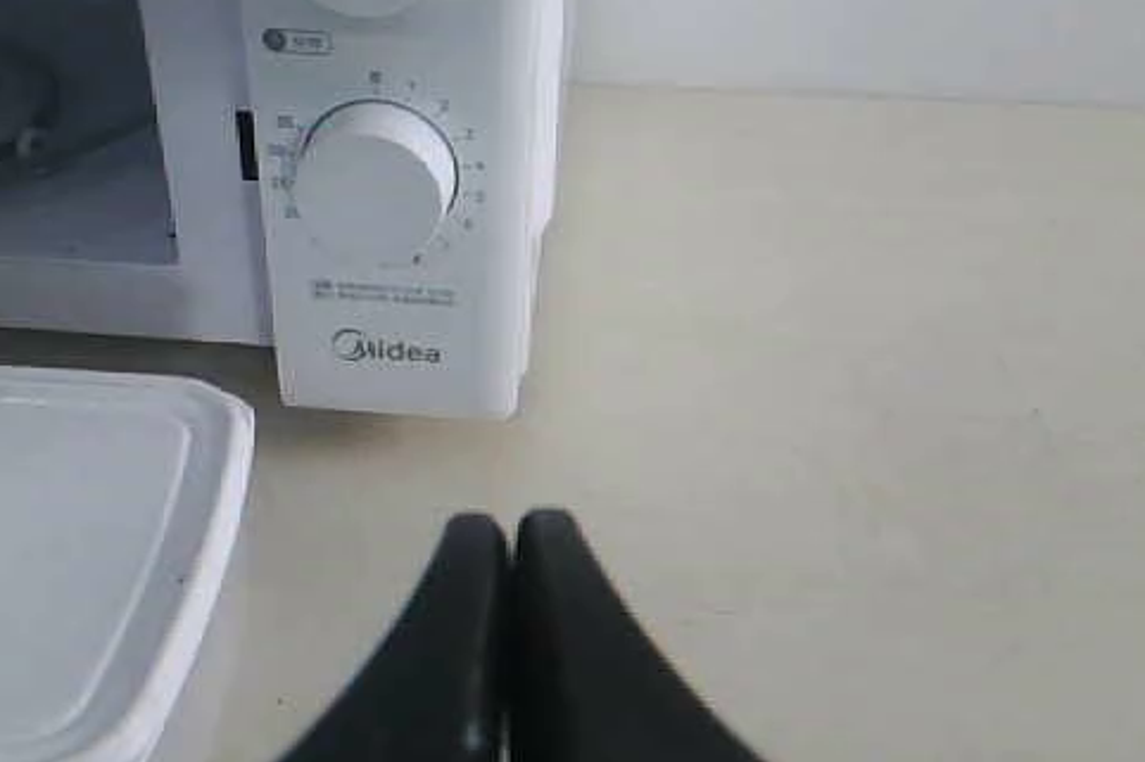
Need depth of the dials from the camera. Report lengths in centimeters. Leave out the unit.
32.5
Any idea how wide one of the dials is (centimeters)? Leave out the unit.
4.6
